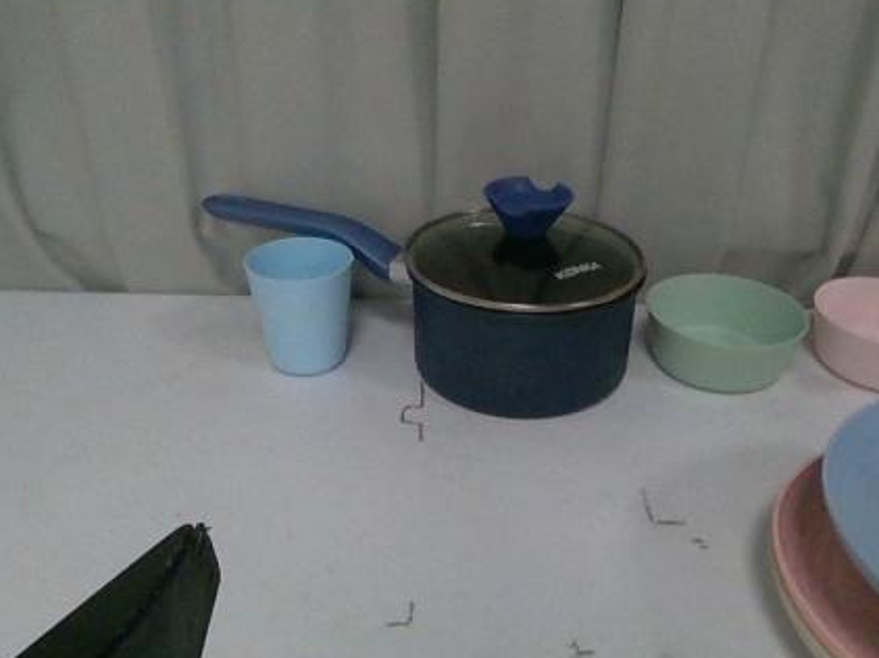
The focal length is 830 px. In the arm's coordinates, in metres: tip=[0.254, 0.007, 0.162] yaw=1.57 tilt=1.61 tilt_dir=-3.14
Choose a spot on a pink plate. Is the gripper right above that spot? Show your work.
Pink plate: pixel (840, 615)
Spot straight below the gripper: below the picture
Gap right in the picture ≈ 0.185 m
Gap up in the picture ≈ 0.220 m
Picture right, in the arm's axes = (cos(yaw), sin(yaw)) = (cos(1.57), sin(1.57)) = (0.001, 1.000)
Picture up, in the arm's axes = (-sin(yaw), cos(yaw)) = (-1.000, 0.001)
Move = gap right × picture right + gap up × picture up = 0.185 × (0.001, 1.000) + 0.220 × (-1.000, 0.001) = (-0.220, 0.185) m
New position = tip + move = (0.254, 0.007) + (-0.220, 0.185) = (0.034, 0.192) m
Distance to move = √((-0.220)² + 0.185²) = 0.287 m
Lined up (within 0.02 m)? 0.287 ≥ 0.02, so no
